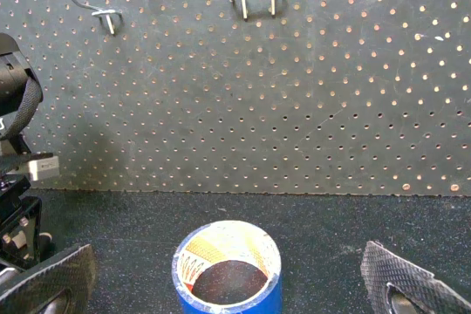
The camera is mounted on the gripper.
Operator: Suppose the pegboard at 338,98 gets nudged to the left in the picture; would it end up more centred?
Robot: yes
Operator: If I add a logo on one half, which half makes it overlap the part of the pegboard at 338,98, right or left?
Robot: right
